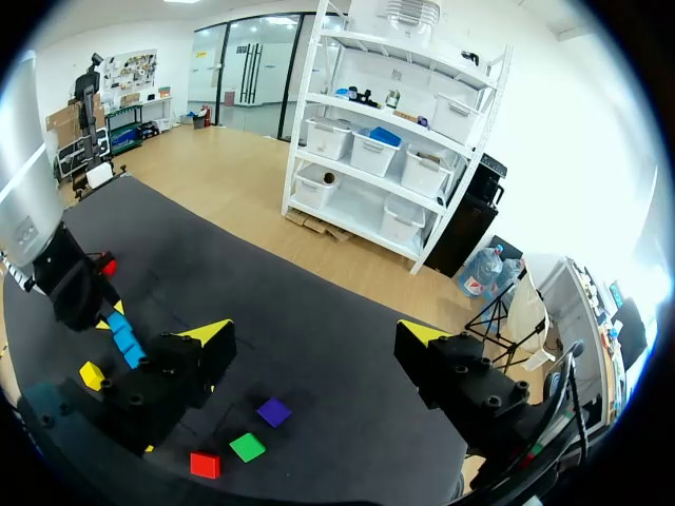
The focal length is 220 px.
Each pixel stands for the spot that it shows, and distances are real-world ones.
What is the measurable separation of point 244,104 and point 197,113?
1.026m

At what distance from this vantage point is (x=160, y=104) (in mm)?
2358

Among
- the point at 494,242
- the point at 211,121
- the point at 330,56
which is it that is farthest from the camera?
the point at 211,121

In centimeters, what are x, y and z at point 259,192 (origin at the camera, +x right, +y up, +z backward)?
(-58.0, 49.0, -195.1)

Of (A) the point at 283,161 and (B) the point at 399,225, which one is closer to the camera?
(B) the point at 399,225

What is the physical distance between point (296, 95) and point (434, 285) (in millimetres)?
2952

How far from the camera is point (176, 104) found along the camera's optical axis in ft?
8.815

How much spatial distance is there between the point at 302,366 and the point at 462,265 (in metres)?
1.647

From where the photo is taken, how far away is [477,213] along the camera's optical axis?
1.246 m

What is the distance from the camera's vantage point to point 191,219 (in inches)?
18.27

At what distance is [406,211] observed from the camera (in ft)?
4.846

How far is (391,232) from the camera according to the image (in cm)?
151.3

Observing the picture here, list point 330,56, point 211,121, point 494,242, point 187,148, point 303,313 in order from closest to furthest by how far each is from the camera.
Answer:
point 303,313 < point 330,56 < point 494,242 < point 187,148 < point 211,121

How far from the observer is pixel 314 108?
6.704 ft

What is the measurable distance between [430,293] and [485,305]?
22.02 inches

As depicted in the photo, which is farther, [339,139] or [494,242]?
[494,242]

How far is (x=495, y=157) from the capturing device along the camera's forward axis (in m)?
1.255

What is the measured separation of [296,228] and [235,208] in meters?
0.546

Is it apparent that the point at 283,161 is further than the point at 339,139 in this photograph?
Yes

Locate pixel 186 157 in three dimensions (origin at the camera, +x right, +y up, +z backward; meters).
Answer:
(-1.694, 1.092, -2.222)

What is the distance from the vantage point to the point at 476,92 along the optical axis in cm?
101.2

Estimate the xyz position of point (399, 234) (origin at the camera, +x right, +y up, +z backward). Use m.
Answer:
(0.529, 0.079, -1.498)

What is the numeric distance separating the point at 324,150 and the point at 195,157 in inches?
73.50
